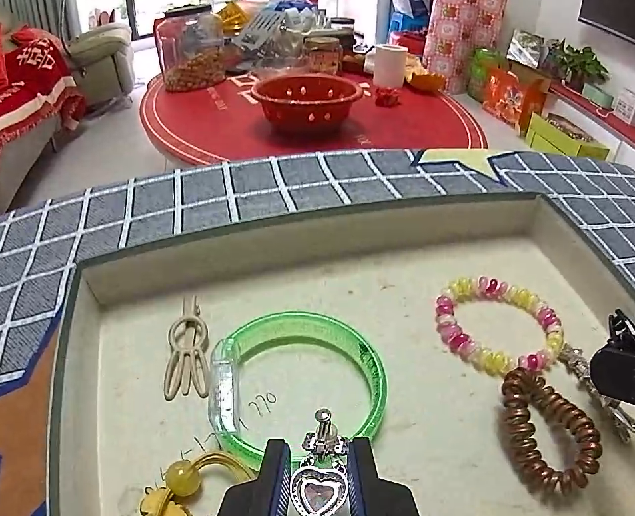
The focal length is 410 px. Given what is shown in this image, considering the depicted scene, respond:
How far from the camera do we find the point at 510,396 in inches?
5.86

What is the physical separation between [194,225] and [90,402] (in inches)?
5.50

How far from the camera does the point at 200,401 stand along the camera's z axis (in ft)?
0.53

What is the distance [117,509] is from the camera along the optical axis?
12.3 cm

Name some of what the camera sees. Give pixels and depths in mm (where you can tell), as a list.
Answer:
- silver heart charm [317,493]: 107 mm
- cord [172,489]
- small beige hair clip [186,356]: 178 mm
- cream tray [302,263]: 225 mm
- brown coil hair tie [549,429]
- green see-through bangle [309,379]

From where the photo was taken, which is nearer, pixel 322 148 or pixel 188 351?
pixel 188 351

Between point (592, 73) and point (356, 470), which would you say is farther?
point (592, 73)

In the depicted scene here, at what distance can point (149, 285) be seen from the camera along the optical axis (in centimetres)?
20.2

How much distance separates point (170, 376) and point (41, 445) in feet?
0.24

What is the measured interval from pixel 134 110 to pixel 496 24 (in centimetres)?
209.6

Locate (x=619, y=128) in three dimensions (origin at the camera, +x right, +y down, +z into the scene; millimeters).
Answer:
(1338, -676, 1443)

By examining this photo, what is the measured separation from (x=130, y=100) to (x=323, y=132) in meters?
2.11

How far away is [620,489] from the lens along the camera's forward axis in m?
0.13

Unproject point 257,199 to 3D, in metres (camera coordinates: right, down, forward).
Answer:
(-0.042, -0.043, 0.290)

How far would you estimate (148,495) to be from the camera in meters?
0.12

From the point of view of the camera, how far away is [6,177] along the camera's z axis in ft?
3.51

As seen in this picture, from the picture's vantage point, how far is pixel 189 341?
18.3cm

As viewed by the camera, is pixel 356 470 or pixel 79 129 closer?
pixel 356 470
